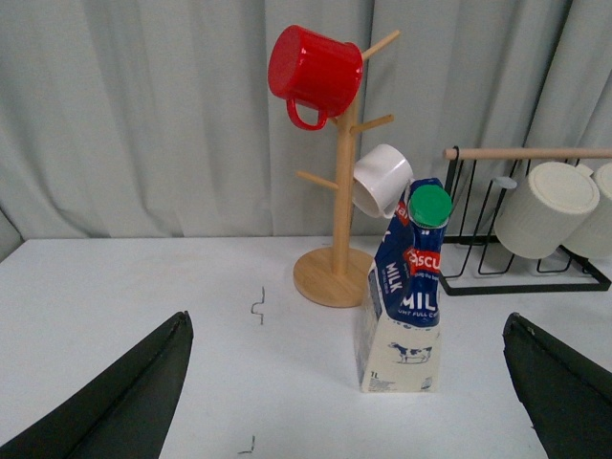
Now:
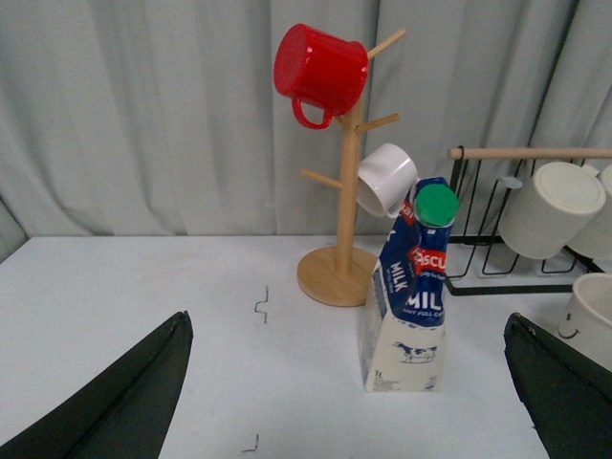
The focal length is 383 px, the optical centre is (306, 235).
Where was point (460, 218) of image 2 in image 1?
[455, 218]
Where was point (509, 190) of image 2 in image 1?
[504, 190]
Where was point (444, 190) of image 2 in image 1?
[437, 191]
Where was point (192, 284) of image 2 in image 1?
[189, 286]
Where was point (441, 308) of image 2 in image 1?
[435, 308]
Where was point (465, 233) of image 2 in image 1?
[461, 233]
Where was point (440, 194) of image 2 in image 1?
[434, 195]
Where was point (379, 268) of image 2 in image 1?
[374, 268]
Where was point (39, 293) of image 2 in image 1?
[35, 295]
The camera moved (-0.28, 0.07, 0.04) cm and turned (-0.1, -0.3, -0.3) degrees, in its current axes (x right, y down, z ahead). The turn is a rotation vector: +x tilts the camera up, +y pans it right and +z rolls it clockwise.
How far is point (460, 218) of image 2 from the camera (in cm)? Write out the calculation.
Same point in image 1: (455, 218)
Lens distortion: small
With the camera's turn undone = (455, 218) rotated by (0.1, 0.3, 0.3) degrees = (457, 218)
Shift in x = 457 − 460 = -3 px, too small to triangulate
Estimated depth ≈ 57.7 cm
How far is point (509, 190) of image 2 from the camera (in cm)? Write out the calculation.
Same point in image 1: (504, 190)
Lens distortion: small
With the camera's turn undone = (504, 190) rotated by (0.1, 0.3, 0.3) degrees = (507, 190)
Shift in x = 507 − 509 = -2 px, too small to triangulate
Estimated depth ≈ 44.6 cm
